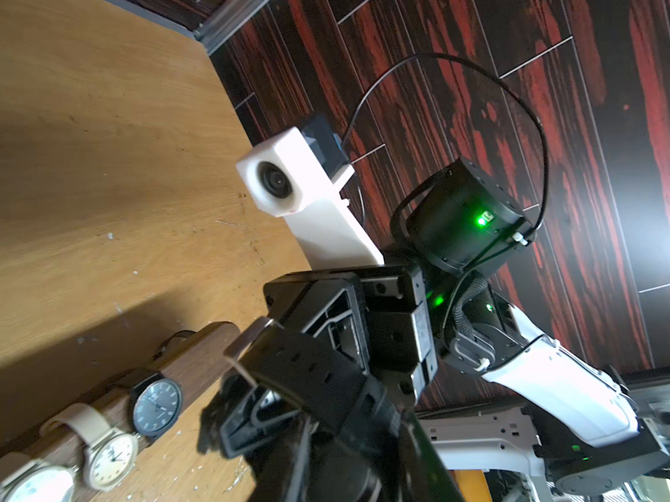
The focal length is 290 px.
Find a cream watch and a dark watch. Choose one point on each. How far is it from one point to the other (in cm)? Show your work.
Cream watch: pixel (111, 446), depth ≈ 20.3 cm
Dark watch: pixel (154, 391), depth ≈ 23.9 cm
Offset across the image ≈ 2.3 cm
Depth offset = 23.9 − 20.3 = 3.6 cm
Total distance = √(offset across the image² + depth offset²) = √(2.3² + 3.6²) = 4.3 cm
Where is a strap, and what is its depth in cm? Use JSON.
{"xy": [80, 416], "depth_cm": 19.9}
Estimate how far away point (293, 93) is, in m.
0.617
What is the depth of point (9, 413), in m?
0.226
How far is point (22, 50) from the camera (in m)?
0.313
